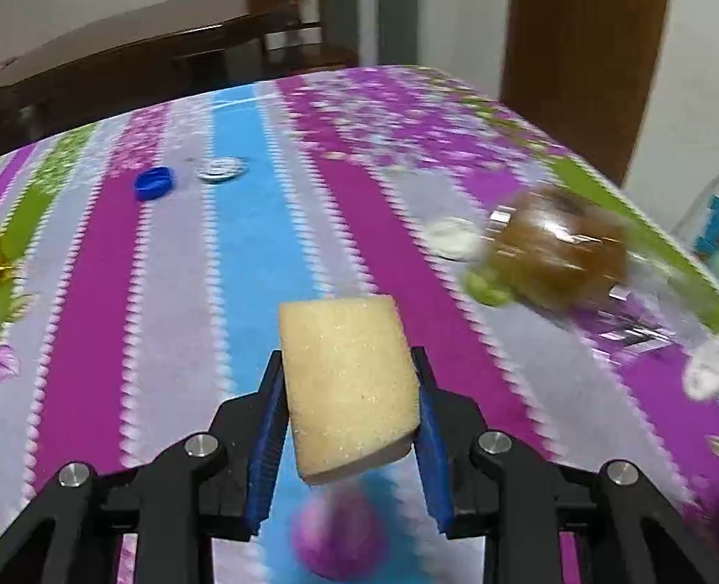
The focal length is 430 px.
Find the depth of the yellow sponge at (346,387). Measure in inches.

4.0in or so.

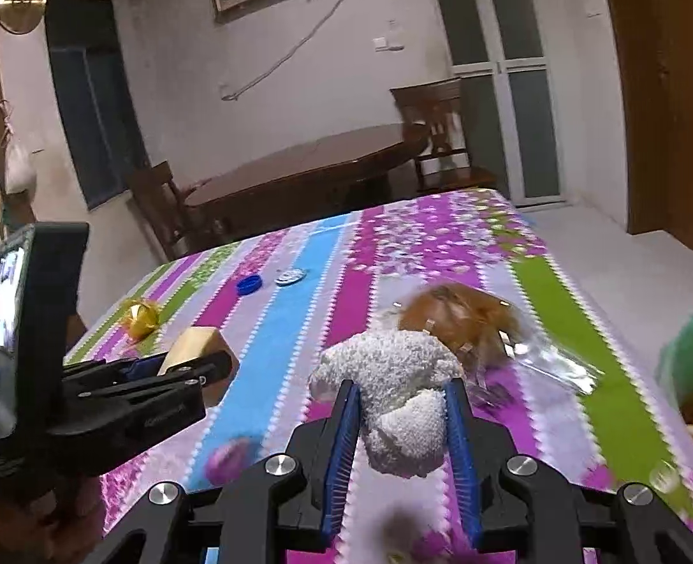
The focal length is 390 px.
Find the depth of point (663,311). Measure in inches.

46.5in or so.

